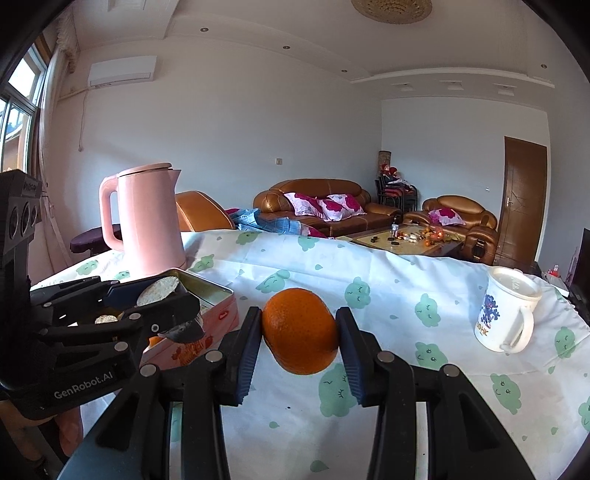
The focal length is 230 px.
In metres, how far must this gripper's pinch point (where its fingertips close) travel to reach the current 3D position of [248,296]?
0.248

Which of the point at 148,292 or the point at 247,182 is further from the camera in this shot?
the point at 247,182

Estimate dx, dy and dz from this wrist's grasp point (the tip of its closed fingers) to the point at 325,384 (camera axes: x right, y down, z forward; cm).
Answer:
(2.6, 9.4, 7.2)

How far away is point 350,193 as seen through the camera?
3.390 meters

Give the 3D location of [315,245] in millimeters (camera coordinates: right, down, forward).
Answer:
(34, -17, 430)

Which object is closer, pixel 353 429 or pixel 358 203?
pixel 353 429

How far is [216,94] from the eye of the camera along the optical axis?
6.799ft

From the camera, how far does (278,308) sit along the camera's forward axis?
0.109m

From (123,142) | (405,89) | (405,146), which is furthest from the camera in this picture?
(405,146)

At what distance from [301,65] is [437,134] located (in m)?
2.664

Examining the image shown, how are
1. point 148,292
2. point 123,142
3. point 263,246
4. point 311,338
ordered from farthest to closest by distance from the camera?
point 123,142, point 263,246, point 148,292, point 311,338

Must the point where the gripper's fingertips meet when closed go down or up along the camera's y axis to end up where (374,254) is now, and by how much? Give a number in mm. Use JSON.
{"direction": "up", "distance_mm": 36}

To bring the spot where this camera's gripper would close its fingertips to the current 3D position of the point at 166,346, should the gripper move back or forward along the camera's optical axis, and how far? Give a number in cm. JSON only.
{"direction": "forward", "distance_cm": 5.6}

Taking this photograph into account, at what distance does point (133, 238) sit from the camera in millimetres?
355

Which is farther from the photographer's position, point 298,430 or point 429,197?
point 429,197

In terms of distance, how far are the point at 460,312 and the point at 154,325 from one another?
0.396 metres

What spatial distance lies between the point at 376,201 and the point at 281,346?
4.378m

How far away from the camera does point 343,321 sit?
0.103m

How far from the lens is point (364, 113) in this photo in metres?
3.597

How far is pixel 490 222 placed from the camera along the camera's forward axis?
2455 millimetres

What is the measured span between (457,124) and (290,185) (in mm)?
3259

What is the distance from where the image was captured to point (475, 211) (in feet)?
8.686

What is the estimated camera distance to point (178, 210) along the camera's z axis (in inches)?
51.58

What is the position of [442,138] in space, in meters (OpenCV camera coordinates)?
(2.628, -2.105, 3.088)

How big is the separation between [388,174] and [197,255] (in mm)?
4114

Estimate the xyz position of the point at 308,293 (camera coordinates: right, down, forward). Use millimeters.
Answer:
(5, 20, 115)

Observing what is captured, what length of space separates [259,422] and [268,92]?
3.276m
